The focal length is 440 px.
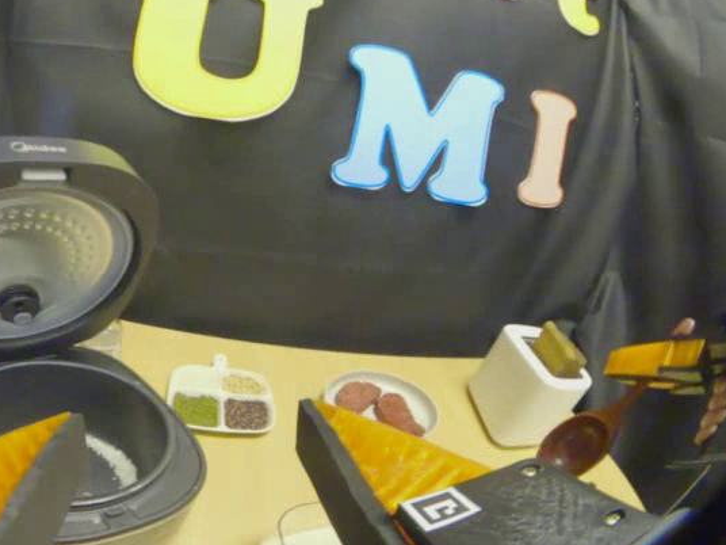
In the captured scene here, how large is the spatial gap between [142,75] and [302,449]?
741 mm

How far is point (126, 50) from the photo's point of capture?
57.6cm

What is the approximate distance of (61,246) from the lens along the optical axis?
1.087ft

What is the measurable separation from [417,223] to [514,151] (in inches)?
12.36

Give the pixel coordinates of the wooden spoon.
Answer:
[583, 439]

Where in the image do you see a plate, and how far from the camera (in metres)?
(382, 399), 0.796 metres

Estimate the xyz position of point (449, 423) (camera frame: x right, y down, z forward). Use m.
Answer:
(0.193, 0.330, 0.804)

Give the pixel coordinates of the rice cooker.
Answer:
(155, 502)

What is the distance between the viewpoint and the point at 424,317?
104.2cm

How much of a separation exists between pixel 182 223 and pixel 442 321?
669mm

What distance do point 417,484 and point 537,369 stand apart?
68.8 cm

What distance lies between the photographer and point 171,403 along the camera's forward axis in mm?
605

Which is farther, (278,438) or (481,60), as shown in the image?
(481,60)

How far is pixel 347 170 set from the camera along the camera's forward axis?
833mm

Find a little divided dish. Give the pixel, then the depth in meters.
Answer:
[220,397], 0.665 meters

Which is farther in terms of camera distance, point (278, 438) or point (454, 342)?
point (454, 342)

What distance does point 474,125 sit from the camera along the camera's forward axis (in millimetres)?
888

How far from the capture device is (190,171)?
0.724 meters

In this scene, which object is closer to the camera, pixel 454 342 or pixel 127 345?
pixel 127 345

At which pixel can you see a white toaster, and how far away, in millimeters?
(518, 385), 744 millimeters

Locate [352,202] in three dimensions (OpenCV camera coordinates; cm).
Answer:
(-1.8, -15.4, 85.6)

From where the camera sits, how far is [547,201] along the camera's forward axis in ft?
3.420
